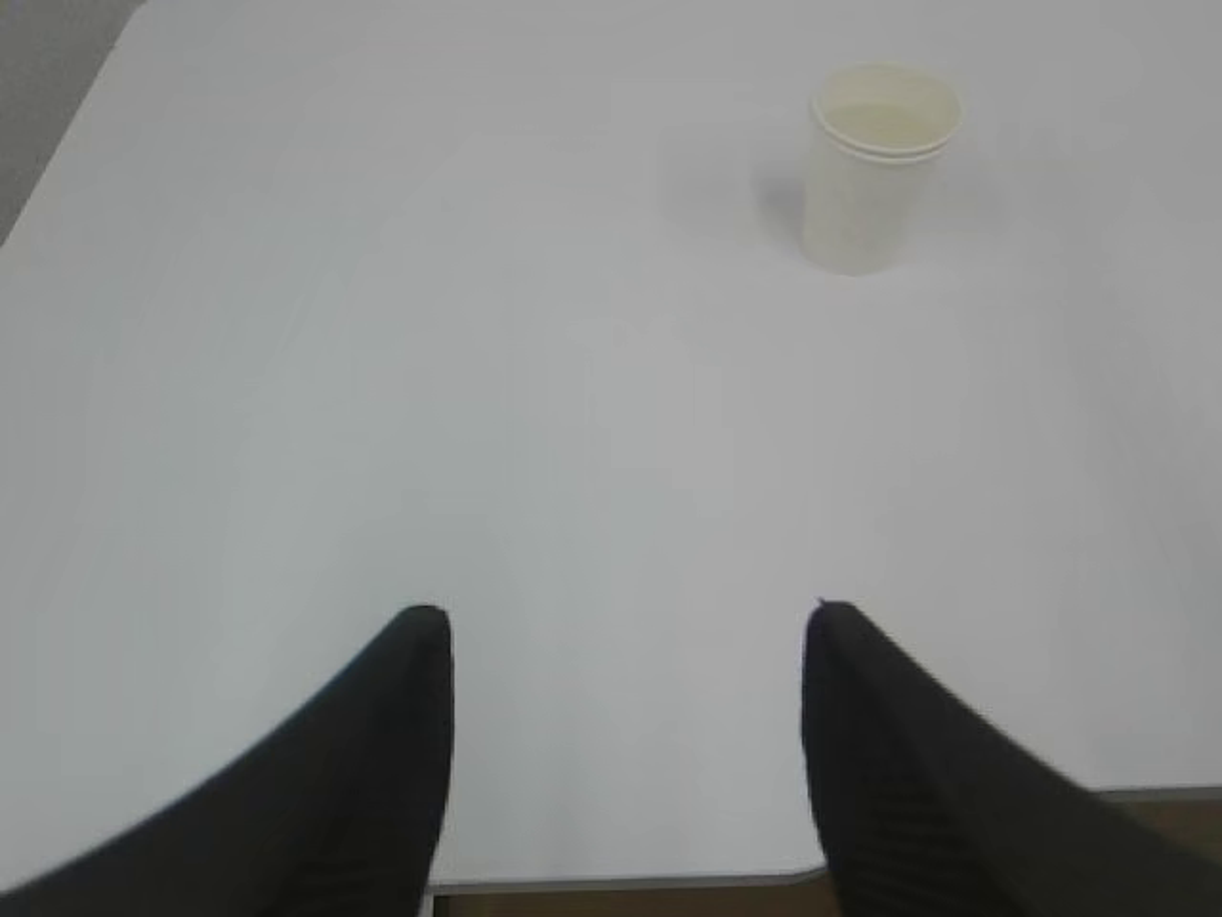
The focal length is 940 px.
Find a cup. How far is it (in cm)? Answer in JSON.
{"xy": [884, 115], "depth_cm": 48.0}
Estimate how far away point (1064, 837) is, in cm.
7.0
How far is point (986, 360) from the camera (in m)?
0.46
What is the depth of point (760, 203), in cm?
53.4
